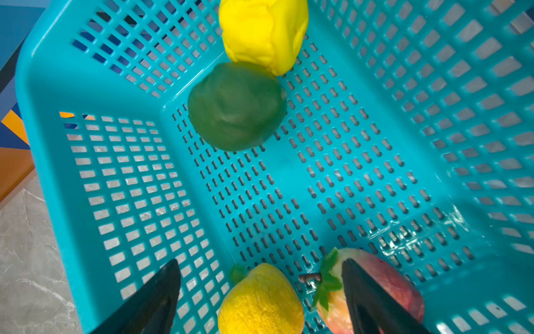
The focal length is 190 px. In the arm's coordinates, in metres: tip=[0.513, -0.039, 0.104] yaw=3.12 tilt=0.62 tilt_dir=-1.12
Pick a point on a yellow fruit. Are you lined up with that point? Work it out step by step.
Yellow fruit: at (262, 305)
Spot straight below the gripper: (290, 229)
Offset right in the picture ≈ -0.010 m
Offset up in the picture ≈ -0.035 m
Picture right, in the arm's axes = (cos(yaw), sin(yaw)) = (cos(3.12), sin(3.12)) = (-1.000, 0.022)
Picture up, in the arm's axes = (-sin(yaw), cos(yaw)) = (-0.022, -1.000)
Move = offset right × picture right + offset up × picture up = -0.010 × (-1.000, 0.022) + (-0.035) × (-0.022, -1.000) = (0.011, 0.035) m
Target = tip + move = (0.513, -0.039) + (0.011, 0.035) = (0.524, -0.004) m
Distance to move = √(0.011² + 0.035²) = 0.037 m
Lined up (within 0.02 m)? 0.037 ≥ 0.02, so no
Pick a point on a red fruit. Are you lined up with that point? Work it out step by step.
Red fruit: at (392, 281)
Spot straight below the gripper: (290, 229)
Offset right in the picture ≈ 0.070 m
Offset up in the picture ≈ -0.016 m
Picture right, in the arm's axes = (cos(yaw), sin(yaw)) = (cos(3.12), sin(3.12)) = (-1.000, 0.022)
Picture up, in the arm's axes = (-sin(yaw), cos(yaw)) = (-0.022, -1.000)
Move = offset right × picture right + offset up × picture up = 0.070 × (-1.000, 0.022) + (-0.016) × (-0.022, -1.000) = (-0.070, 0.018) m
Target = tip + move = (0.513, -0.039) + (-0.070, 0.018) = (0.443, -0.021) m
Distance to move = √((-0.070)² + 0.018²) = 0.072 m
Lined up (within 0.02 m)? 0.072 ≥ 0.02, so no
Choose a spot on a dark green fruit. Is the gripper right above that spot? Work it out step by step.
Dark green fruit: at (236, 103)
Spot straight below the gripper: (290, 229)
Offset right in the picture ≈ -0.024 m
Offset up in the picture ≈ 0.090 m
Picture right, in the arm's axes = (cos(yaw), sin(yaw)) = (cos(3.12), sin(3.12)) = (-1.000, 0.022)
Picture up, in the arm's axes = (-sin(yaw), cos(yaw)) = (-0.022, -1.000)
Move = offset right × picture right + offset up × picture up = -0.024 × (-1.000, 0.022) + 0.090 × (-0.022, -1.000) = (0.022, -0.091) m
Target = tip + move = (0.513, -0.039) + (0.022, -0.091) = (0.535, -0.130) m
Distance to move = √(0.022² + (-0.091)²) = 0.094 m
Lined up (within 0.02 m)? 0.094 ≥ 0.02, so no
